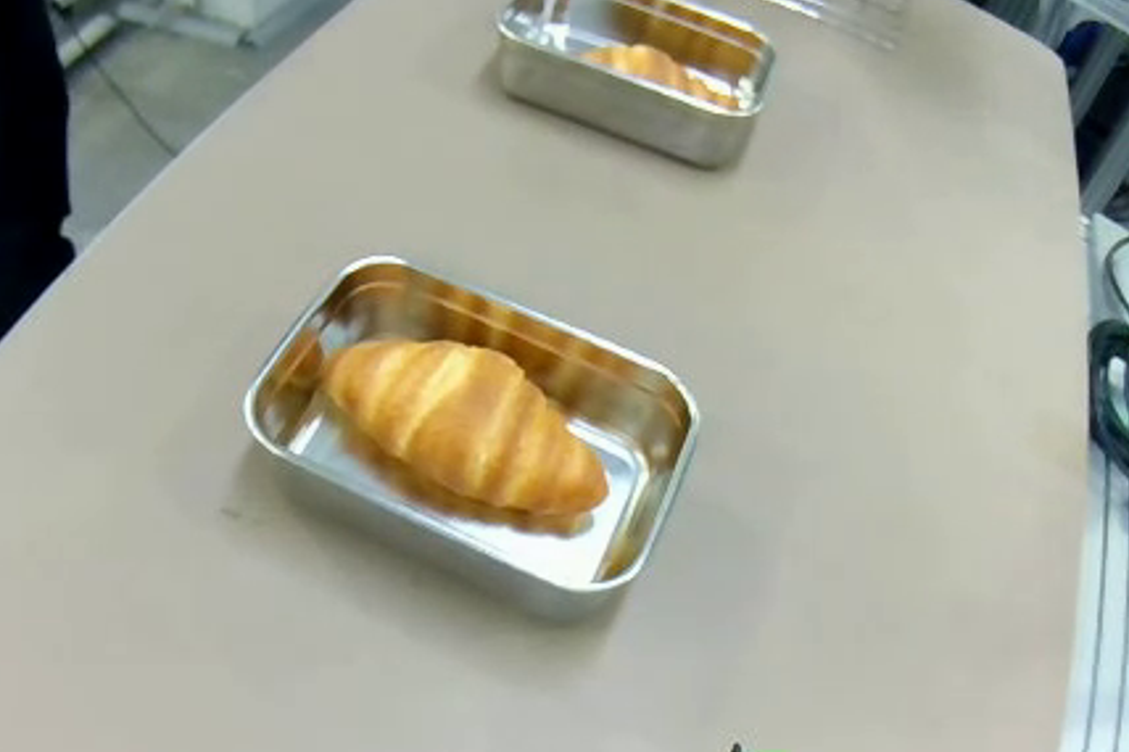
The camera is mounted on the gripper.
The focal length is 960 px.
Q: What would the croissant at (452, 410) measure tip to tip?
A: Approx. 14.1 centimeters
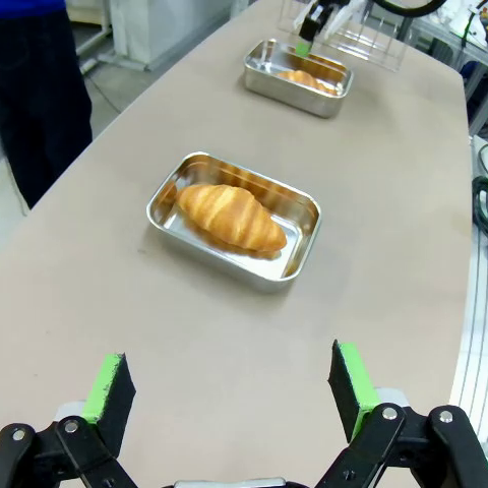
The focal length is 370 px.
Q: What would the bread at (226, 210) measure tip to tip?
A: Approx. 14.3 centimeters
